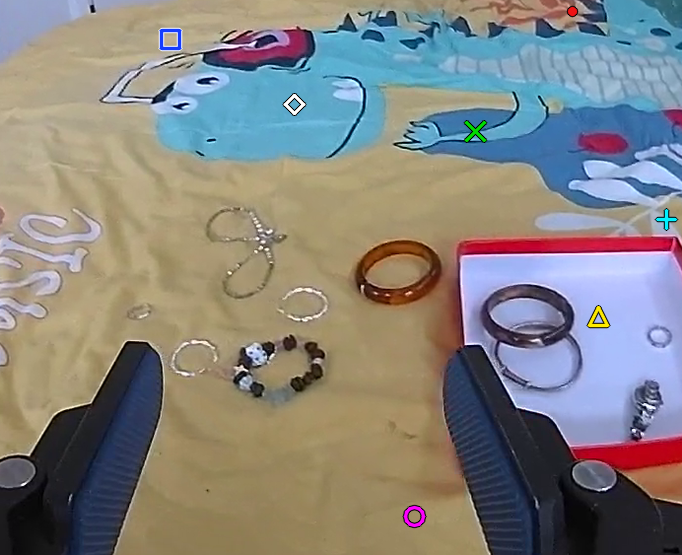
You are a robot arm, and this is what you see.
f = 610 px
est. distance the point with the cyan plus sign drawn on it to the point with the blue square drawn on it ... 960mm
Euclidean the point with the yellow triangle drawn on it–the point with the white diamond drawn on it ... 516mm
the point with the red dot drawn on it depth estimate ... 1017mm
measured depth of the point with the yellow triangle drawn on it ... 475mm
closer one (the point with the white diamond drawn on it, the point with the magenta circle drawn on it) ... The point with the magenta circle drawn on it
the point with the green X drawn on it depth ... 708mm
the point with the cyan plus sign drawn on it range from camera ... 549mm
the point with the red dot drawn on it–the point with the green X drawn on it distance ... 526mm
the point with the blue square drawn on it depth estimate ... 1102mm
